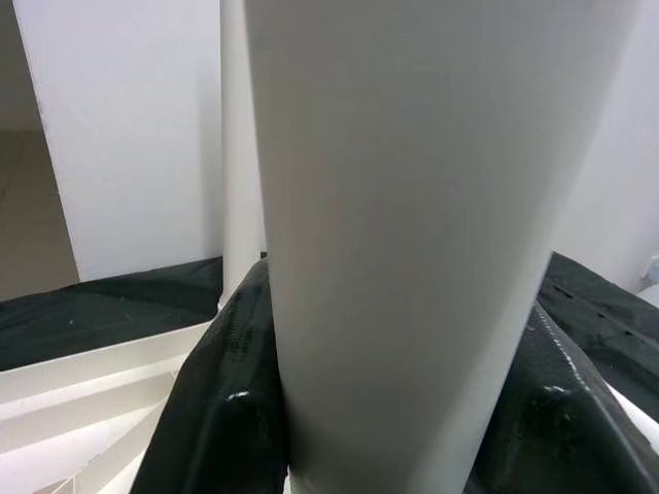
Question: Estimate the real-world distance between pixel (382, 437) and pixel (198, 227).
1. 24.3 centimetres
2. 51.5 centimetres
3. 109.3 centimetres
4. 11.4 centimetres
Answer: 2.

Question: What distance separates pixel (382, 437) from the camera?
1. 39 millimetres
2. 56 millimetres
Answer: 2.

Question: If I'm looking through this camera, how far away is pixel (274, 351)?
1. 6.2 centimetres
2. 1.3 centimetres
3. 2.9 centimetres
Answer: 1.

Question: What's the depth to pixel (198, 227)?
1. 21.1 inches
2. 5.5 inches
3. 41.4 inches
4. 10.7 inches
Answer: 1.

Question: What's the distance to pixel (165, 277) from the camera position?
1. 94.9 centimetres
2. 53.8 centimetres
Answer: 2.

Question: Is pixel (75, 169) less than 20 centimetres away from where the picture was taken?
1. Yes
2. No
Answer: 2.

